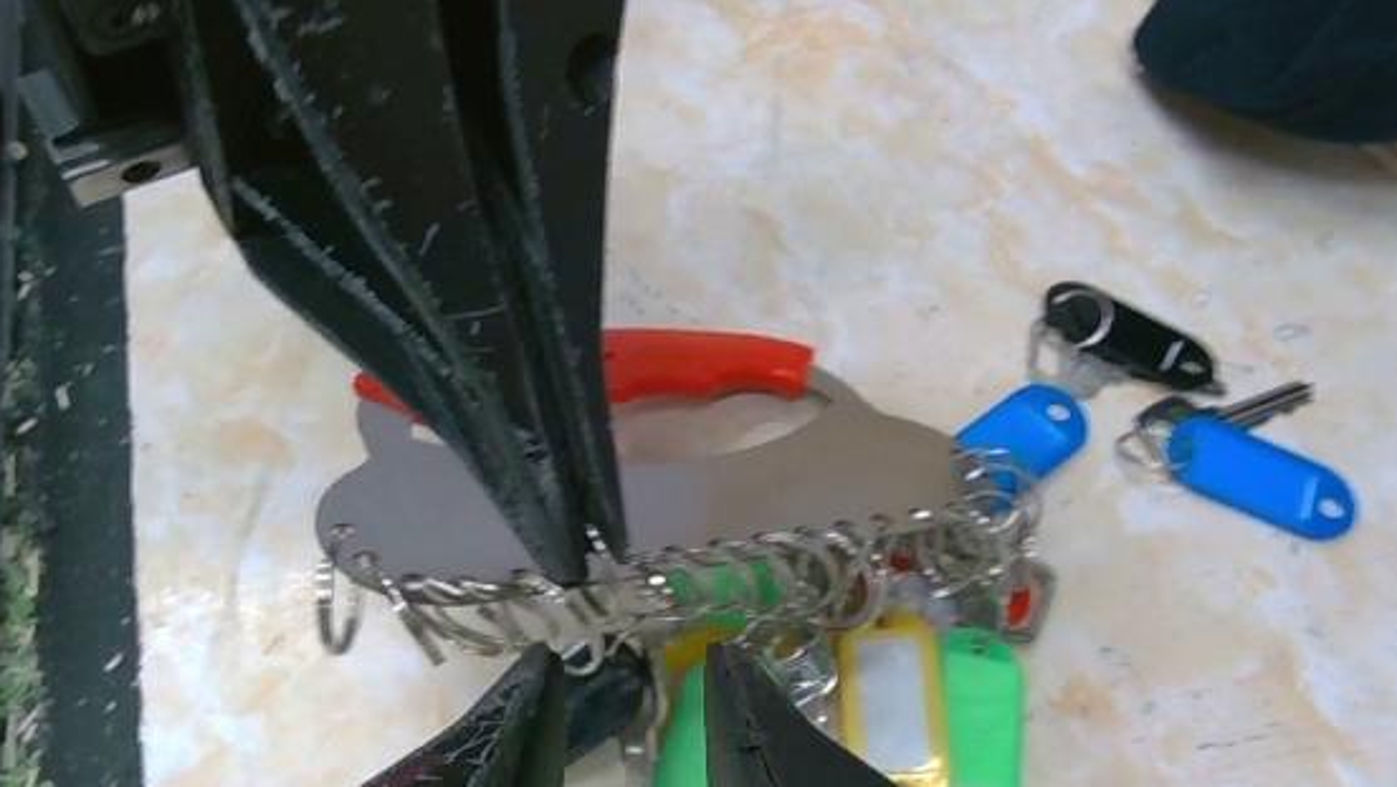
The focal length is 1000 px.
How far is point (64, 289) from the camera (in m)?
0.29
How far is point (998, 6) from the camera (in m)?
0.33
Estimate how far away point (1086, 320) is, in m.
0.27
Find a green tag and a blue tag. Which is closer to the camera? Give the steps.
Green tag: pixel (983, 676), depth ≈ 22.3 cm
Blue tag: pixel (1226, 461), depth ≈ 24.7 cm
Compare the depths: 22.3 < 24.7
Closer to the camera: green tag
